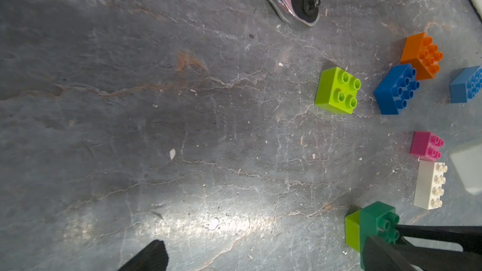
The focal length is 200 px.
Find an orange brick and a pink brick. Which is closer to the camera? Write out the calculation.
Orange brick: pixel (421, 55), depth ≈ 23.0 cm
Pink brick: pixel (426, 144), depth ≈ 26.1 cm
Compare the depths: 23.0 < 26.1
Closer to the camera: orange brick
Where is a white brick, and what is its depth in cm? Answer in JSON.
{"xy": [429, 185], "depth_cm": 27.8}
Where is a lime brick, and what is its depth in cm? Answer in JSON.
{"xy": [337, 90], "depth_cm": 17.2}
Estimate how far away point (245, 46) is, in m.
0.150
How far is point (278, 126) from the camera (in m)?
0.170
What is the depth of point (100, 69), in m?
0.112
